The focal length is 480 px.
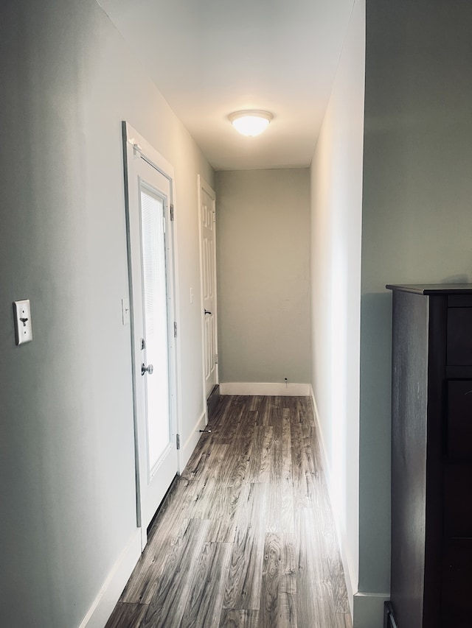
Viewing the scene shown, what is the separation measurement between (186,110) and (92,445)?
2.26m

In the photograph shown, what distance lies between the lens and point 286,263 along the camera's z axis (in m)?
5.14

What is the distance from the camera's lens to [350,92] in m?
2.04

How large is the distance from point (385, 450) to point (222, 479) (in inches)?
64.5

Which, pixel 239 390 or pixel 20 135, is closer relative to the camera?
pixel 20 135

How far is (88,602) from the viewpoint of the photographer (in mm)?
1724

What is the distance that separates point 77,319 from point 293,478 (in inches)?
80.2

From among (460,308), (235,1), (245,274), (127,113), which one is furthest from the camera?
(245,274)

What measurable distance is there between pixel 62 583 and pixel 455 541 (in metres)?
1.20

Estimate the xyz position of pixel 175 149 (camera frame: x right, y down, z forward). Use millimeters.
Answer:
(-403, -1109, 3203)

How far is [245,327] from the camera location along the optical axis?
524 cm

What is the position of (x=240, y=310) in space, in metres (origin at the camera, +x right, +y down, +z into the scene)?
(0.04, -0.04, 5.23)

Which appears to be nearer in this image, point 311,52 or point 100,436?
point 100,436

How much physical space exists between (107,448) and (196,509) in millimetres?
1040

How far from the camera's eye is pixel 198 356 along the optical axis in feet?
13.2

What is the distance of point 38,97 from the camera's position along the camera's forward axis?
4.65 feet

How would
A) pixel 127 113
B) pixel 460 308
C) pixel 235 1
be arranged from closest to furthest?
pixel 460 308 → pixel 235 1 → pixel 127 113

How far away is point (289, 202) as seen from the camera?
199 inches

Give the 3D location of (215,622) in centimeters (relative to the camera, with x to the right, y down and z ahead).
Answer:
(-8, 120, 186)

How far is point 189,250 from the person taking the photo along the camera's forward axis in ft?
12.1

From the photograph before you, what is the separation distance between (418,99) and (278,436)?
2.90 meters

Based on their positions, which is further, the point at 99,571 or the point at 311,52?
the point at 311,52

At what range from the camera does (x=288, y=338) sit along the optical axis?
5.20 metres
